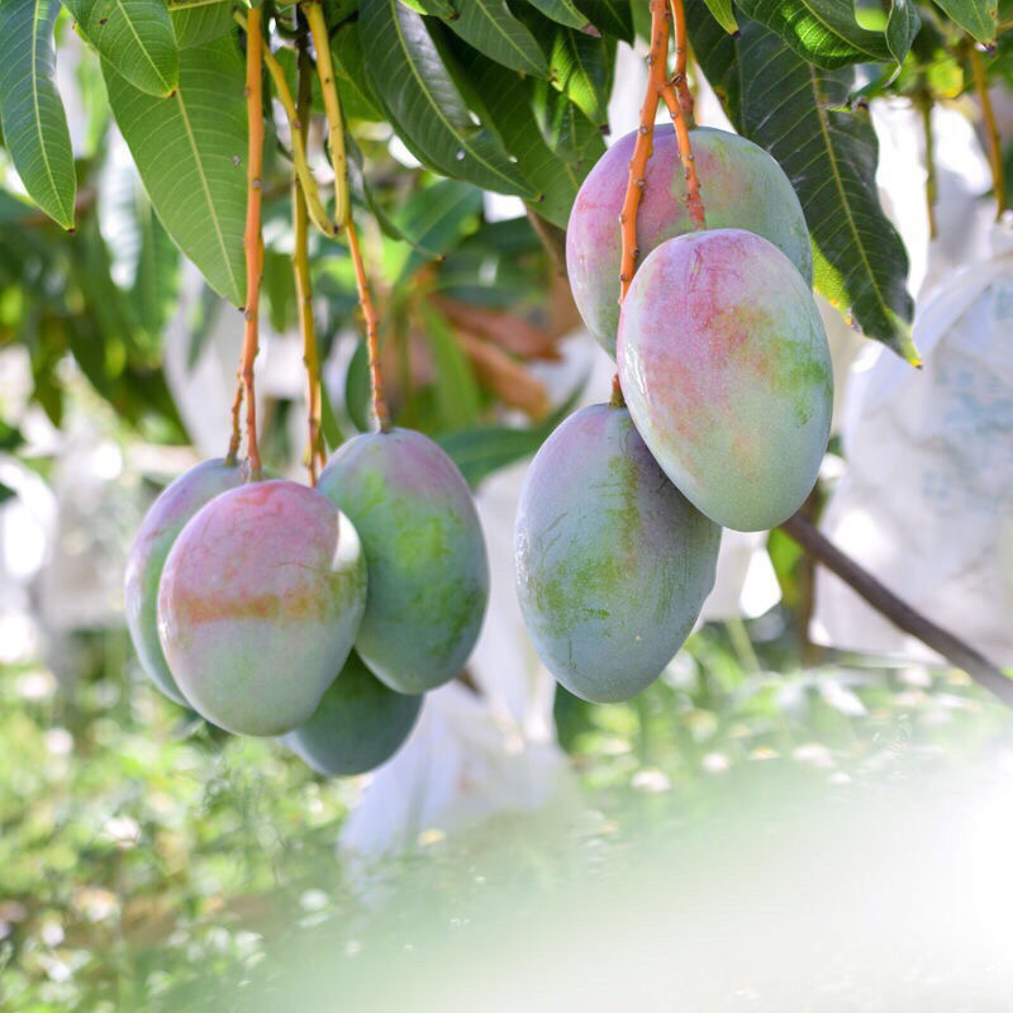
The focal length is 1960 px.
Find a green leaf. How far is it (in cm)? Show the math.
Location: (816, 167)
Endpoints: (702, 0), (917, 357)
Span in pixels = sqrt((917 - 702)^2 + (357 - 0)^2) = 417 px
Actual span: about 19.5 cm
Depth = focal length * actual span / span in pixels = 1960 * 19.5 / 417 = 91.7 cm
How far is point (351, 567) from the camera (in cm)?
92.0
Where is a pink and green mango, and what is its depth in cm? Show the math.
Location: (608, 557)
Endpoints: (593, 405), (621, 699)
Span in pixels = sqrt((621 - 593)^2 + (699 - 405)^2) = 295 px
Actual span: about 12.3 cm
Depth = focal length * actual span / span in pixels = 1960 * 12.3 / 295 = 81.7 cm
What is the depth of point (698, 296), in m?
0.745
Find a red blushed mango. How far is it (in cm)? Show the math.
Location: (728, 374)
Endpoints: (698, 232), (764, 528)
Span in pixels = sqrt((764 - 698)^2 + (528 - 232)^2) = 303 px
Actual span: about 11.6 cm
Depth = focal length * actual span / span in pixels = 1960 * 11.6 / 303 = 75.0 cm
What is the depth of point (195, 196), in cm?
100.5
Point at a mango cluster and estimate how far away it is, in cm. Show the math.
Location: (673, 410)
Endpoints: (597, 699), (743, 142)
Span in pixels = sqrt((743 - 597)^2 + (699 - 142)^2) = 576 px
Actual span: about 23.5 cm
Depth = focal length * actual span / span in pixels = 1960 * 23.5 / 576 = 80.0 cm
